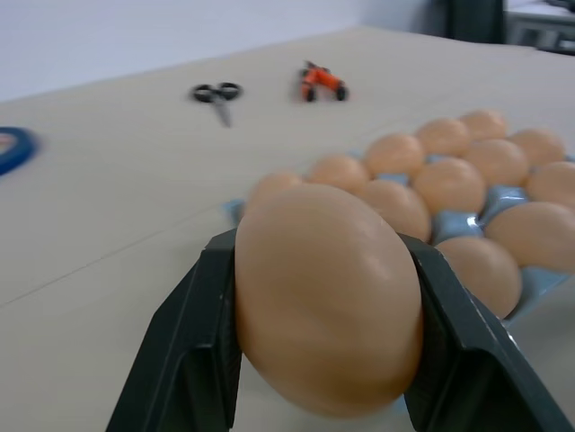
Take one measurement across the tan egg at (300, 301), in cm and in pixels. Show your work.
Real span ~ 3.5 cm
Edge pixels: (235, 301), (420, 301)
Span in the image = 420 - 235 = 185 px
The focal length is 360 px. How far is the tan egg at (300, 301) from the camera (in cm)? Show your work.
Distance from the camera = focal length * real span / span in the image = 360 * 3.5 / 185 = 6.8 cm
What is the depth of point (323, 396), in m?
0.06
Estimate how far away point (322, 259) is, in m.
0.07
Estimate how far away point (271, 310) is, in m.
0.07
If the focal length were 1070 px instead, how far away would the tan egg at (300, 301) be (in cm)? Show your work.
Distance from the camera = focal length * real span / span in the image = 1070 * 3.5 / 185 = 20.2 cm
